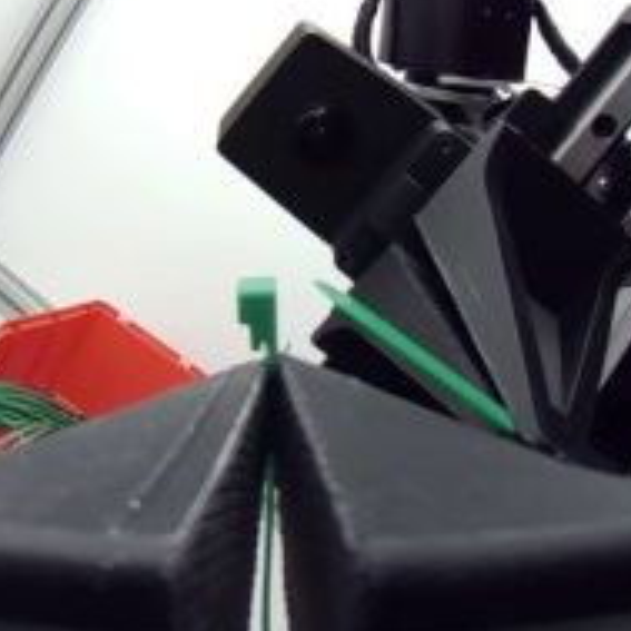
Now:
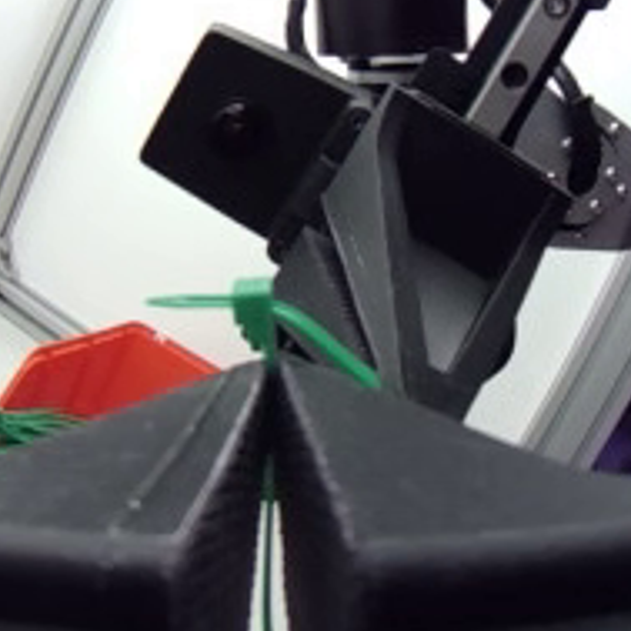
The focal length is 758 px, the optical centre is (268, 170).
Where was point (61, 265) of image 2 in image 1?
[27, 236]
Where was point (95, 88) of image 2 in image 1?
[78, 63]
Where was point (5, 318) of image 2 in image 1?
out of view
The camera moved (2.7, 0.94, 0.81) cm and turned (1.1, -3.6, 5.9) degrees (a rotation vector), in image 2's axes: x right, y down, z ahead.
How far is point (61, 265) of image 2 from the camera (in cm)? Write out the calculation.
In image 1: (27, 236)
Lens distortion: too large to triangulate
Depth ≈ 94.5 cm
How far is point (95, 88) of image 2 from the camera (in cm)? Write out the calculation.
In image 1: (78, 63)
Lens distortion: too large to triangulate
Depth ≈ 94.5 cm
